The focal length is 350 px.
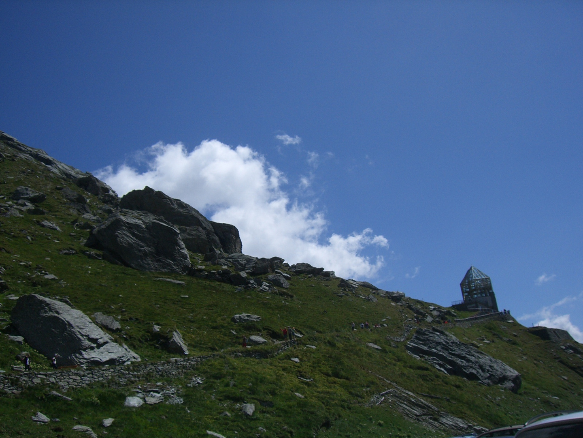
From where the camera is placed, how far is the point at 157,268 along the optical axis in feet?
189

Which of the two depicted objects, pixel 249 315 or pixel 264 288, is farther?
pixel 264 288

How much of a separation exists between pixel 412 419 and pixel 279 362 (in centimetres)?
1207

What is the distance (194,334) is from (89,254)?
27124mm

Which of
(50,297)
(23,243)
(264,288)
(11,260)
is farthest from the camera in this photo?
(264,288)

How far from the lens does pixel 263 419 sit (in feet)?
70.5

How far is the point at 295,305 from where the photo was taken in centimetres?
5653

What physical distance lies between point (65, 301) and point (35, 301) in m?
7.48

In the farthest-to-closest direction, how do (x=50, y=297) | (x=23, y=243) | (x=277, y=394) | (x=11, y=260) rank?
1. (x=23, y=243)
2. (x=11, y=260)
3. (x=50, y=297)
4. (x=277, y=394)

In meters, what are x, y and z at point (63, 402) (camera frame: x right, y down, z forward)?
(-11.76, 9.42, 18.06)

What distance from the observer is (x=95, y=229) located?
5856 cm

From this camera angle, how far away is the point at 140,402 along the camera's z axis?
19922 mm

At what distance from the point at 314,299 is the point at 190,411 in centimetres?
4514

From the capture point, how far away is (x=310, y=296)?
216ft

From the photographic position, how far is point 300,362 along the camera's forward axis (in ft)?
109

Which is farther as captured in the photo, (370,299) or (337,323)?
(370,299)

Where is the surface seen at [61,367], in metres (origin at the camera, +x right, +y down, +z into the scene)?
(-14.70, 9.48, 22.38)

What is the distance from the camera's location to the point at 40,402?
57.5 feet

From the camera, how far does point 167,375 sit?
24.3m

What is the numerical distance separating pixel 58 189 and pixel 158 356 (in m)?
68.8

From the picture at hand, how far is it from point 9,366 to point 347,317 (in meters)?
46.1

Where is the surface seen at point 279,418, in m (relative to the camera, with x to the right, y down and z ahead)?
(-0.73, 12.60, 22.19)
